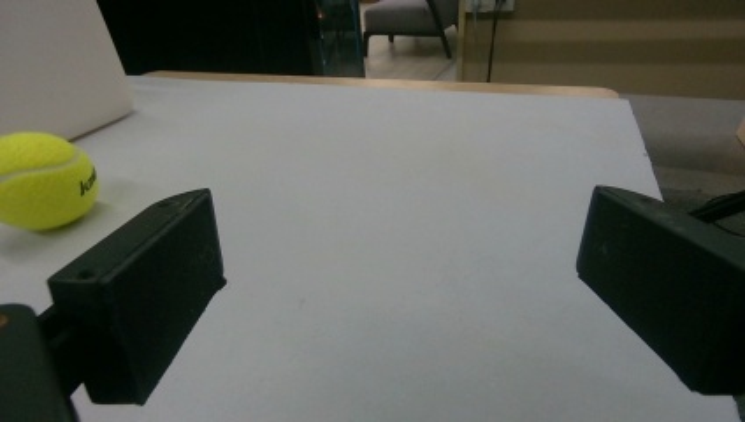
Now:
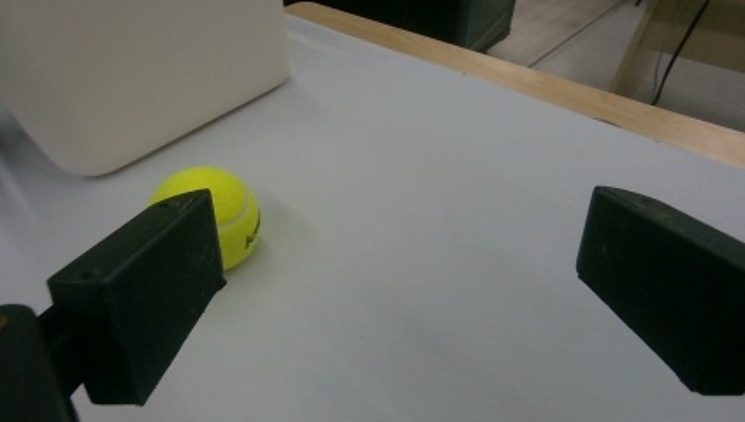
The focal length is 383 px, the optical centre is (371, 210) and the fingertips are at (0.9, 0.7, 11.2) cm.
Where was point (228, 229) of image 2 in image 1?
[56, 170]
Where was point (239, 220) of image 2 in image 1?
[70, 165]
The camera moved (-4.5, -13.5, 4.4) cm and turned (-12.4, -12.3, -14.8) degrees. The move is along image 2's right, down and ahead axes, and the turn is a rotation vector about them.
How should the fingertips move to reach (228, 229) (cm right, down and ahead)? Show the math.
Same point in image 1: (56, 170)
Lens distortion: small
With the camera's turn undone = (56, 170) rotated by (12.4, 12.3, 14.8) degrees = (188, 30)
Parallax in y = 30 − 229 = -199 px
Pixels from centre = 30 − 210 = -180 px
Depth = (focal length × move down − pixels from centre × move ahead) ÷ parallax = (383 × (-13.5) − (-180) × 4.4) ÷ (-199) = (-5170.5 − (-792)) ÷ (-199) = -4378.5 ÷ (-199) = 22.0 cm
Right of the camera = (x − centre x) × depth ÷ focal length = (228 − 371) × 22.0 ÷ 383 = -8.2 cm
Down from the camera = (y − centre y) × depth ÷ focal length = (229 − 210) × 22.0 ÷ 383 = 1.1 cm
Offset = (right, down, depth) − fingertips = (-8.2, 1.1, 22.0) − (0.9, 0.7, 11.2) = (-9.1, 0.4, 10.8) cm
Between the fingers? no
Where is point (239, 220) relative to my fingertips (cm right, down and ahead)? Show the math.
Same point in image 1: (70, 165)
Lens distortion: small
With the camera's turn undone = (70, 165) rotated by (12.4, 12.3, 14.8) degrees = (199, 27)
Parallax in y = 27 − 220 = -193 px
Pixels from centre = 27 − 210 = -183 px
Depth = (focal length × move down − pixels from centre × move ahead) ÷ parallax = (383 × (-13.5) − (-183) × 4.4) ÷ (-193) = (-5170.5 − (-805.2)) ÷ (-193) = -4365.3 ÷ (-193) = 22.6 cm
Right of the camera = (x − centre x) × depth ÷ focal length = (239 − 371) × 22.6 ÷ 383 = -7.8 cm
Down from the camera = (y − centre y) × depth ÷ focal length = (220 − 210) × 22.6 ÷ 383 = 0.6 cm
Offset = (right, down, depth) − fingertips = (-7.8, 0.6, 22.6) − (0.9, 0.7, 11.2) = (-8.7, -0.1, 11.4) cm
Between the fingers? no
